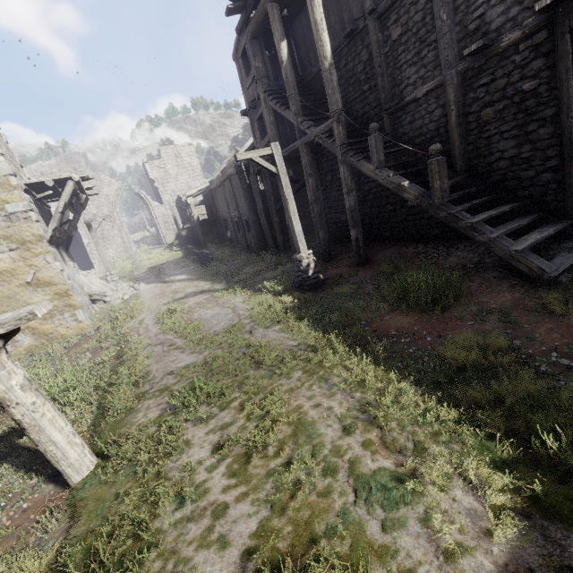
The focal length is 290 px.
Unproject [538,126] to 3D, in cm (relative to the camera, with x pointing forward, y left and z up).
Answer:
(686, -603, 382)

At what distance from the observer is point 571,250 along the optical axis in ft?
20.7

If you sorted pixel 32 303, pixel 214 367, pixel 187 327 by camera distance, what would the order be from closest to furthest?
pixel 214 367
pixel 187 327
pixel 32 303

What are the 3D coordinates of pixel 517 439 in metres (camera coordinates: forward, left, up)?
(3.14, -2.52, -1.67)

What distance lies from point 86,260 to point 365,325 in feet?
116

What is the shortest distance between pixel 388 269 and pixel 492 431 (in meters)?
6.23

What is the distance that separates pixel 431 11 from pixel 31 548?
45.3 feet

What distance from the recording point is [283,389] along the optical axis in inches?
193

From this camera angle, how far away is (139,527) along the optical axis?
10.8ft

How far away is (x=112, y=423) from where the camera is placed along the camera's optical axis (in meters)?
5.49

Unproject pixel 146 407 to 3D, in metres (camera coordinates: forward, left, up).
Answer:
(5.53, 2.71, -2.34)

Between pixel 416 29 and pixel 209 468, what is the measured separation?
12101 millimetres

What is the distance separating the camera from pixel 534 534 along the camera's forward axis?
2.24 m

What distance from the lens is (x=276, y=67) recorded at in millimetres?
15188

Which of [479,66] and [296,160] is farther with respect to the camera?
[296,160]

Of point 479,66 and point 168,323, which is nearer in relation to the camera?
point 479,66

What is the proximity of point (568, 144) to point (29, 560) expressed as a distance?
1169cm

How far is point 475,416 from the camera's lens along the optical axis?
344cm

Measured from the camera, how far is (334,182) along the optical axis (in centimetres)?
1397

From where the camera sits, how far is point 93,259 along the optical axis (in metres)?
27.9

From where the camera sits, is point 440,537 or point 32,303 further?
point 32,303

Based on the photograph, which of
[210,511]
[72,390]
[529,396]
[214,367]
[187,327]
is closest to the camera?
[210,511]

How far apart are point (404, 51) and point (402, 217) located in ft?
17.0
